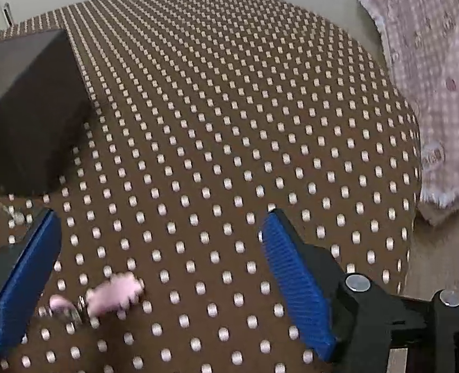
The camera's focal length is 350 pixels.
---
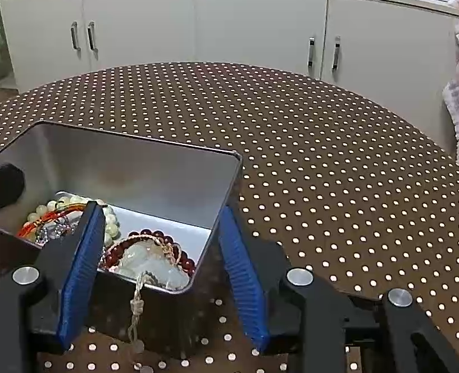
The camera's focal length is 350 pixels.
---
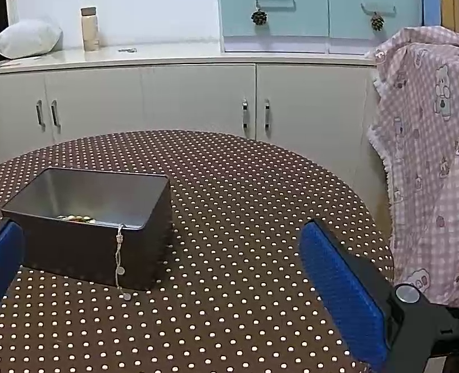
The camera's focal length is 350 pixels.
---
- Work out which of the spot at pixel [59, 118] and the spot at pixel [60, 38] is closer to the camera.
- the spot at pixel [59, 118]
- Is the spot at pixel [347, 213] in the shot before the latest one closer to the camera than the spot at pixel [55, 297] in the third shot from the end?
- no
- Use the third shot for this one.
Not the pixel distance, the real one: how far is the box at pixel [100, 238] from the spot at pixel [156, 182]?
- 9.3 centimeters
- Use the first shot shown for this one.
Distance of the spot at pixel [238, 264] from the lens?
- 15.1 centimeters
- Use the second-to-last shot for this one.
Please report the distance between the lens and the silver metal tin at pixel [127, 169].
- 21.0 centimeters
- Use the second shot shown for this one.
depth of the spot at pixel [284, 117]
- 35.0 centimeters
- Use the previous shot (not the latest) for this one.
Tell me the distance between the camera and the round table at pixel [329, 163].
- 29.0 centimeters
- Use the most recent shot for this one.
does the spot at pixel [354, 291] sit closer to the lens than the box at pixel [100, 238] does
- yes
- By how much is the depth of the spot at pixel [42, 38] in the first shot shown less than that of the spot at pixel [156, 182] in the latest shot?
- 15.2 centimeters
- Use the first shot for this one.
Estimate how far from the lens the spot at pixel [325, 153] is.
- 18.8 centimeters
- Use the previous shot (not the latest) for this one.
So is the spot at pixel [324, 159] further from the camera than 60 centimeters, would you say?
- no
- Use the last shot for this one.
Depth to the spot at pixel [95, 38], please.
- 130.9 centimeters
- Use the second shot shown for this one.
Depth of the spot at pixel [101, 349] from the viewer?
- 16.0 centimeters
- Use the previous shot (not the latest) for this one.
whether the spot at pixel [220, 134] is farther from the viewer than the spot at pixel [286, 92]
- no
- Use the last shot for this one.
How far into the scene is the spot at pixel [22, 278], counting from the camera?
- 27.7 centimeters
